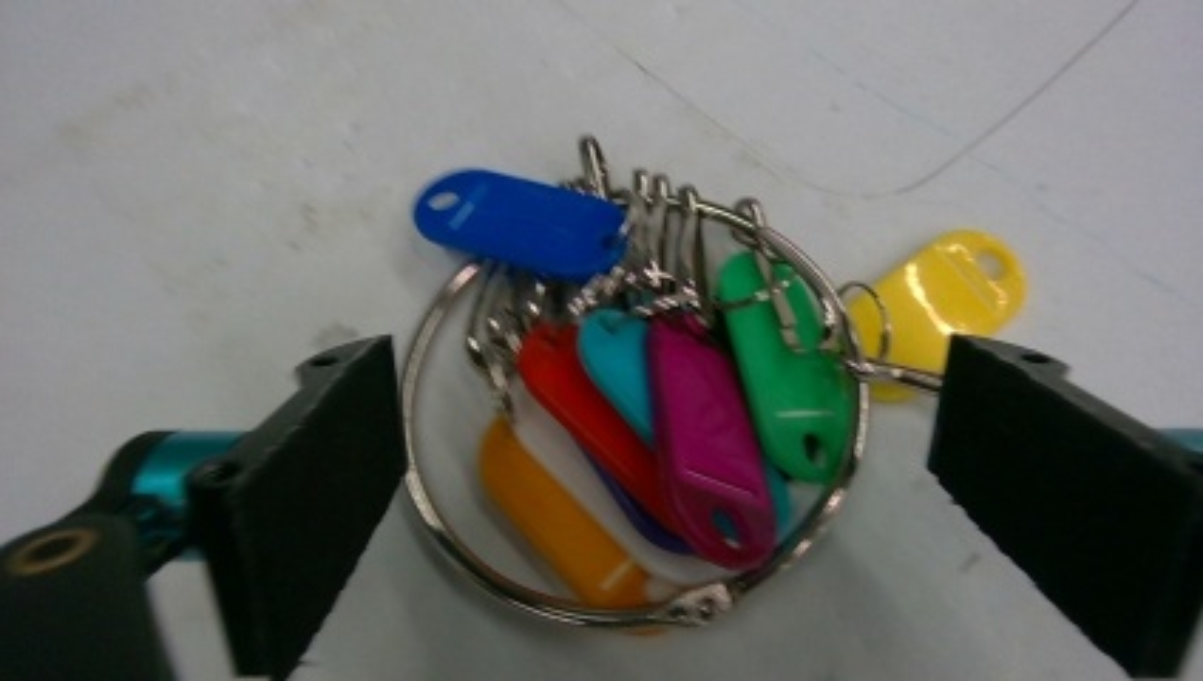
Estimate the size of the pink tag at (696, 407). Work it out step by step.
Real span ≈ 4.3 cm
Edge pixels: (676, 320), (734, 569)
Span in pixels = √((734 - 676)² + (569 - 320)²) = 256 px
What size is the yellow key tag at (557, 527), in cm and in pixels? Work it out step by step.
Real span ≈ 3.7 cm
Edge pixels: (483, 448), (633, 607)
Span in pixels = √((633 - 483)² + (607 - 448)²) = 219 px
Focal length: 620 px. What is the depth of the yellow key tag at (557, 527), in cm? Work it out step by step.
Distance from the camera = focal length · real span / span in pixels = 620 · 3.7 / 219 = 10.5 cm
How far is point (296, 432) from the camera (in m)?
0.067
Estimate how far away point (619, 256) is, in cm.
11.5
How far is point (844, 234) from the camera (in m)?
0.135
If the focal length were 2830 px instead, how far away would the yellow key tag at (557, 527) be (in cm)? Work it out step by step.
Distance from the camera = focal length · real span / span in pixels = 2830 · 3.7 / 219 = 47.8 cm
